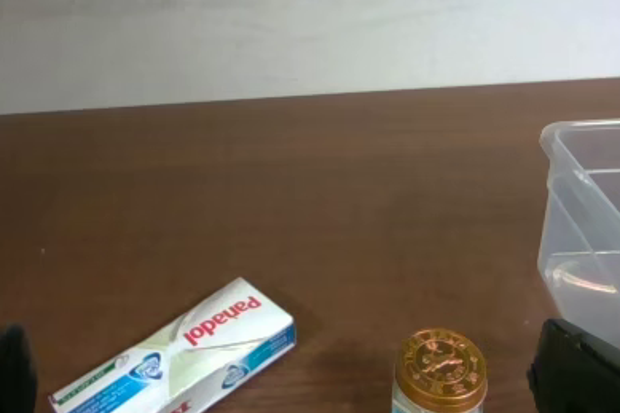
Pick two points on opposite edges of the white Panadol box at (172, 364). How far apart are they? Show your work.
Real size ≈ 4.6 cm
Edges: (154, 334), (201, 410)
Size in the image = √((201 - 154)² + (410 - 334)²) = 89 px
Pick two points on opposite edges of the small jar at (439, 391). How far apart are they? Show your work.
Real size ≈ 3.8 cm
Edges: (394, 388), (485, 394)
Size in the image = √((485 - 394)² + (394 - 388)²) = 91 px
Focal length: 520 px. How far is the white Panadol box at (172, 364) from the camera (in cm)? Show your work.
Distance from the camera = focal length × real size / size in the image = 520 × 4.6 / 89 = 26.9 cm
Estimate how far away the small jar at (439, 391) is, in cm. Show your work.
Distance from the camera = focal length × real size / size in the image = 520 × 3.8 / 91 = 21.7 cm
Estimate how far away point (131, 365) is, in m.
0.263
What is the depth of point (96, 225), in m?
0.428
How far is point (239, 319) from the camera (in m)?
0.288
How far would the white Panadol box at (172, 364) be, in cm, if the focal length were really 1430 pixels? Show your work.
Distance from the camera = focal length × real size / size in the image = 1430 × 4.6 / 89 = 73.9 cm
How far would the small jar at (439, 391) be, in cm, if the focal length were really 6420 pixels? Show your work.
Distance from the camera = focal length × real size / size in the image = 6420 × 3.8 / 91 = 268.1 cm
